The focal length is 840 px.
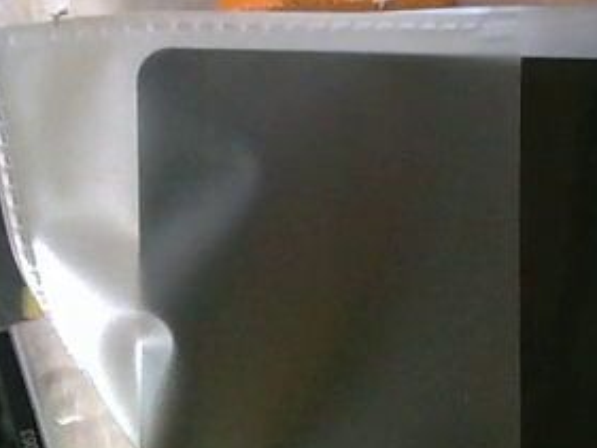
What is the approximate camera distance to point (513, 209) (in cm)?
8.1

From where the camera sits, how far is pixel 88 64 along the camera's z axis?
0.094m

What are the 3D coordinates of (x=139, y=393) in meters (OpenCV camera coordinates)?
(-0.017, 0.018, 0.089)

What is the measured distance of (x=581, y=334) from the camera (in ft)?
0.309

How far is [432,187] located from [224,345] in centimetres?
2.6

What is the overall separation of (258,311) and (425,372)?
1.8 cm

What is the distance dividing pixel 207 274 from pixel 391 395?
0.022 meters

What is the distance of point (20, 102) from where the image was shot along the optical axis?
0.327ft

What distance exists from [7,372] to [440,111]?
14.58 inches

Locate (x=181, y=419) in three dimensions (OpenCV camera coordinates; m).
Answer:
(-0.012, 0.019, 0.085)

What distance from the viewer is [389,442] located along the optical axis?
8.4 cm

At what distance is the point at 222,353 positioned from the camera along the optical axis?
83 millimetres

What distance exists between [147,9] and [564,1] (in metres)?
0.149

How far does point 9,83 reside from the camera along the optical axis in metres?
0.100

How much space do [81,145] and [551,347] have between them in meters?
0.058

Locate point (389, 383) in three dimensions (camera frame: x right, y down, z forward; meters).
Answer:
(0.009, 0.016, 0.084)

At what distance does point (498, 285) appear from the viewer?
0.269ft

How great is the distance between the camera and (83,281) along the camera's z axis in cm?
9.7
